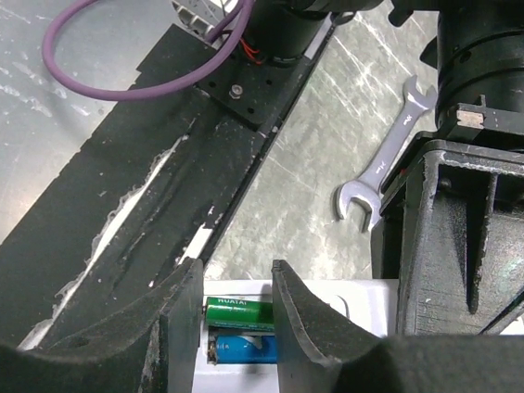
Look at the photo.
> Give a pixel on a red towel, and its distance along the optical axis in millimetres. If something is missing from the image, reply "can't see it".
can't see it
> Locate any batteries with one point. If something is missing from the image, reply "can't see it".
(240, 312)
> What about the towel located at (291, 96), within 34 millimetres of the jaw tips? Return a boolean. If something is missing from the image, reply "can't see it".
can't see it
